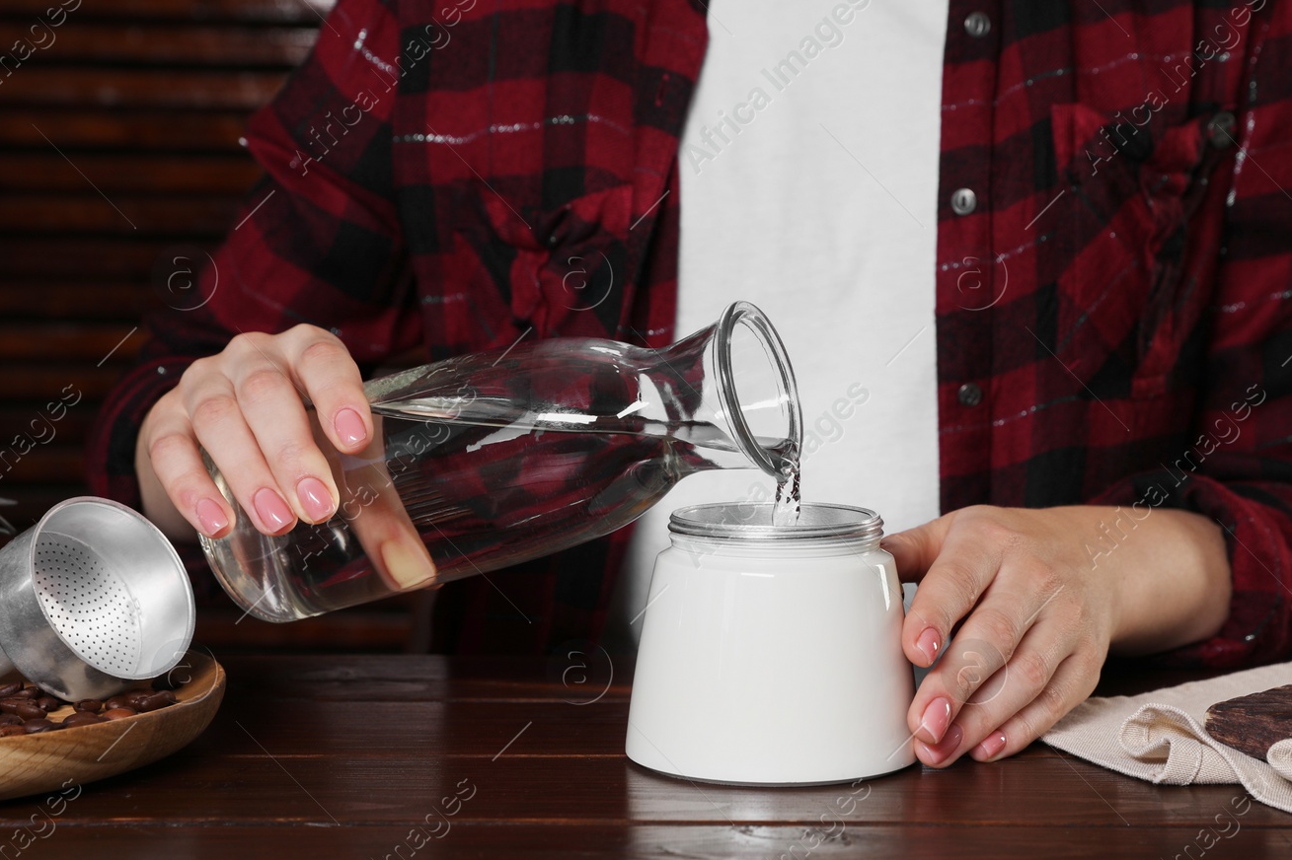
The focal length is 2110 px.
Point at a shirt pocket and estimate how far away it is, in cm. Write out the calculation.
Pixel: (1131, 243)
Edge pixels: (1121, 394), (1140, 129)
Apparent size = √((1140 - 1121)² + (394 - 129)²) = 266 px
Physical size ≈ 12.7 cm
Depth = focal length × physical size / apparent size = 2110 × 12.7 / 266 = 100.7 cm
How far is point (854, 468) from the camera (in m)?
1.024
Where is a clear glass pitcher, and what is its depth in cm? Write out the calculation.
Pixel: (518, 464)
Edge pixels: (215, 572), (789, 364)
Apparent size = √((789 - 215)² + (572 - 364)²) = 611 px
Physical size ≈ 21.6 cm
Depth = focal length × physical size / apparent size = 2110 × 21.6 / 611 = 74.6 cm
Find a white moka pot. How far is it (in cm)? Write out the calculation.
Pixel: (771, 651)
Edge pixels: (739, 784), (808, 506)
Apparent size = √((808 - 739)² + (784 - 506)²) = 286 px
Physical size ≈ 9.4 cm
Depth = focal length × physical size / apparent size = 2110 × 9.4 / 286 = 69.3 cm
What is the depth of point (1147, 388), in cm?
102.6
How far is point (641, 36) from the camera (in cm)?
101.2
